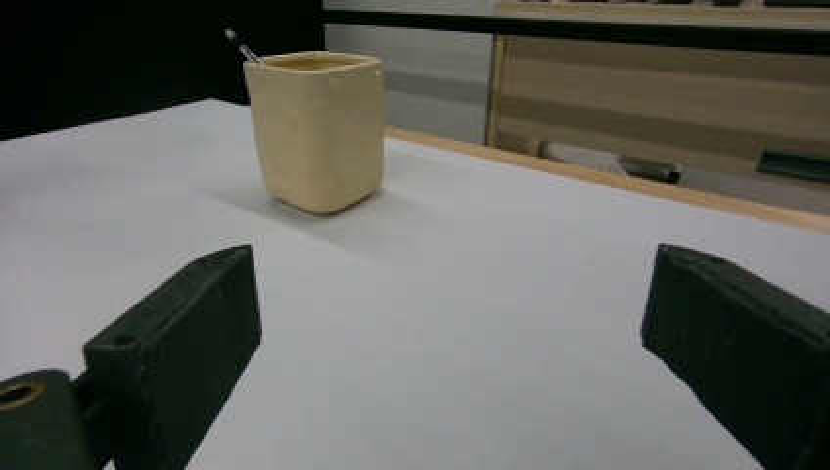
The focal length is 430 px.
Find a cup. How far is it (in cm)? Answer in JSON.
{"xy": [318, 128], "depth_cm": 29.0}
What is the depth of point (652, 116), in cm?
124.9
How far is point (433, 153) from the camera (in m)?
0.463
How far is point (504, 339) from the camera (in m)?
0.218
